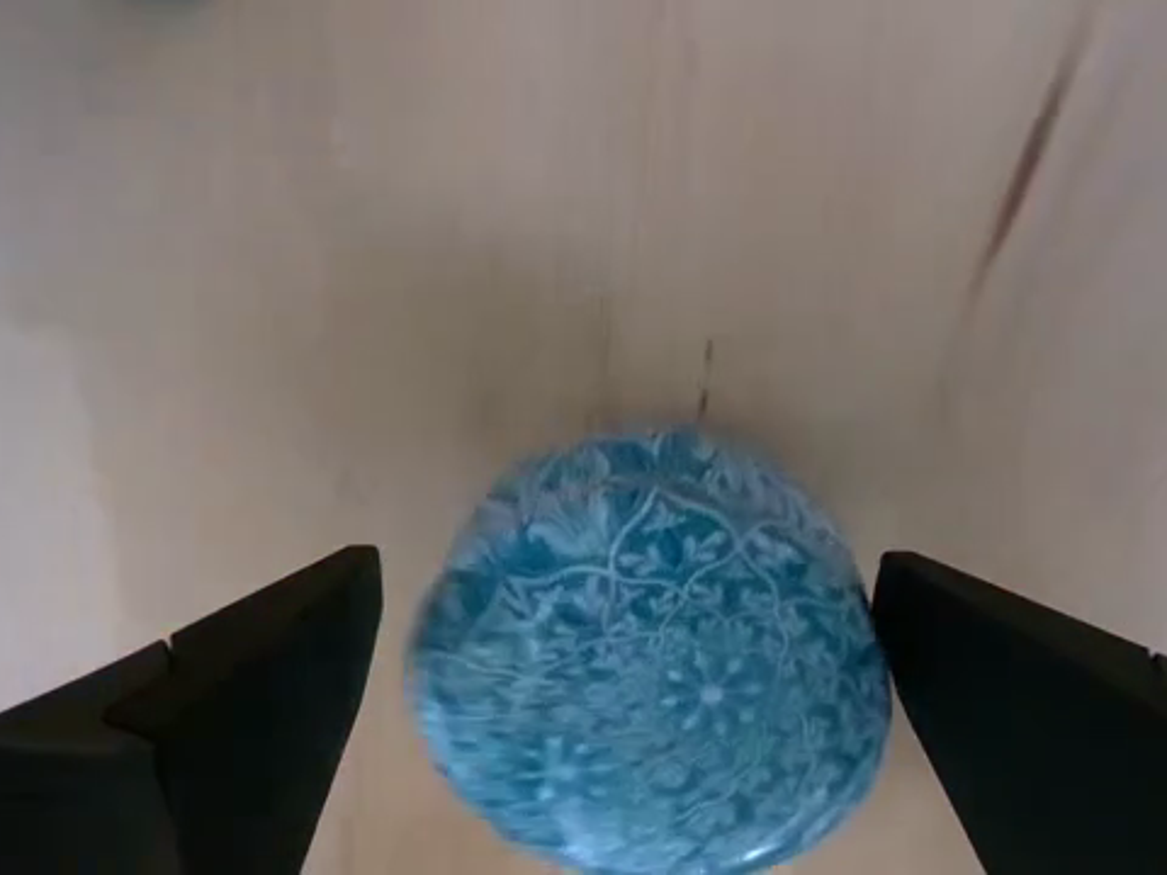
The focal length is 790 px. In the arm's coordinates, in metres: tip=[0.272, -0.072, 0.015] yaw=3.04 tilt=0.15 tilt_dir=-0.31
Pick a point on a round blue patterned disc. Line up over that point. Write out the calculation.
Round blue patterned disc: pixel (650, 693)
Spot straight below the gripper: (624, 581)
Error right in the picture: about 0.004 m
Error up in the picture: about -0.005 m
Picture right, in the arm's axes = (cos(yaw), sin(yaw)) = (cos(3.04), sin(3.04)) = (-0.995, 0.101)
Picture up, in the arm's axes = (-sin(yaw), cos(yaw)) = (-0.101, -0.995)
Move = error right * picture right + error up * picture up = 0.004 * (-0.995, 0.101) + (-0.005) * (-0.101, -0.995) = (-0.003, 0.005) m
Goal = tip + move = (0.272, -0.072) + (-0.003, 0.005) = (0.269, -0.067) m
Length of the move = sqrt((-0.003)^2 + 0.005^2) = 0.006 m
Lined up before moving (within 0.02 m)? 0.006 < 0.02, so yes
